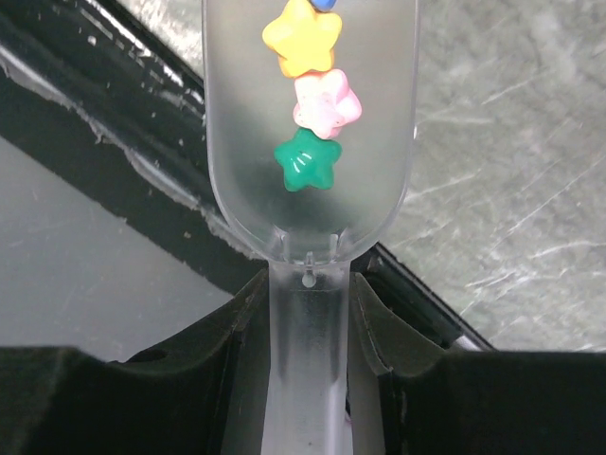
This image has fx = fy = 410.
What distance is the spot at <508, 363> from the camera at in inches?
Answer: 1.3 in.
Camera distance of the spot at <573, 174> in inches?
Answer: 11.3 in.
Determine the distance from the spot at <436, 146> to the spot at <508, 363>. In inches, please.
Answer: 10.6 in.
please estimate depth for the spot at <117, 160>
In inches, please.
Answer: 11.5 in.
What's the depth to the spot at <476, 284> in inches?
Answer: 13.4 in.
